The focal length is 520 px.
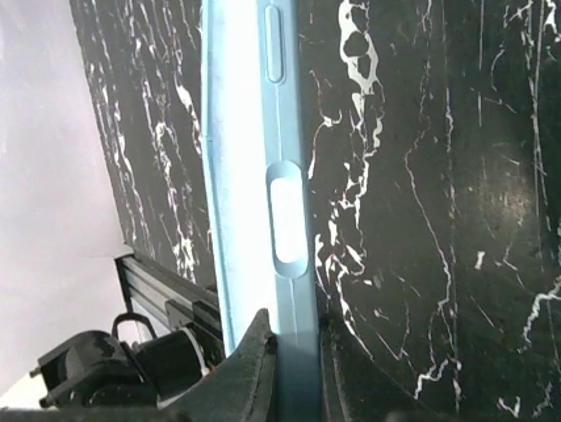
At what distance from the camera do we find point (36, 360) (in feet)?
2.408

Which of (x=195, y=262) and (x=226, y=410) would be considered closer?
(x=226, y=410)

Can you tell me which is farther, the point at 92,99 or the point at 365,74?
the point at 92,99

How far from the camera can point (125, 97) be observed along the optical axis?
0.563m

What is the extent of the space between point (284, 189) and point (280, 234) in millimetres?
10

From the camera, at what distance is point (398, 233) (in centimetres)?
24.1

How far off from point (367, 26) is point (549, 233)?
0.387 feet

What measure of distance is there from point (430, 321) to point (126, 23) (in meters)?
0.412

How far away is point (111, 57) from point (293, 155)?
20.23 inches

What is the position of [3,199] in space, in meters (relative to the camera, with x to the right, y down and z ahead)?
(-0.363, -0.014, 0.694)

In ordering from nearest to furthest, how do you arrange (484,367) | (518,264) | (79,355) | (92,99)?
(518,264), (484,367), (79,355), (92,99)

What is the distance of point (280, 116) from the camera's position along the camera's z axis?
0.118 m

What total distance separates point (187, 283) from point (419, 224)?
1.181 feet

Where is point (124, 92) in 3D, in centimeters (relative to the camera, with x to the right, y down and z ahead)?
(-16.4, -12.3, 56.2)

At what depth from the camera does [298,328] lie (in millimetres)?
116

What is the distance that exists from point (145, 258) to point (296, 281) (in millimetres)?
584

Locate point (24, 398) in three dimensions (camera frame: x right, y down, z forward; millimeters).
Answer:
(-224, 164, 446)

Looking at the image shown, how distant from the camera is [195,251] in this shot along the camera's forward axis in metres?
0.492

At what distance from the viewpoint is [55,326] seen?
0.743 m

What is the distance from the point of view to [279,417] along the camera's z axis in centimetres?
11.3

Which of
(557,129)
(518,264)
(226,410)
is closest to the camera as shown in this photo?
(226,410)

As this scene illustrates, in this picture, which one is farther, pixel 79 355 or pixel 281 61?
pixel 79 355

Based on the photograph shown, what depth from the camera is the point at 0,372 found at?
2.332 ft
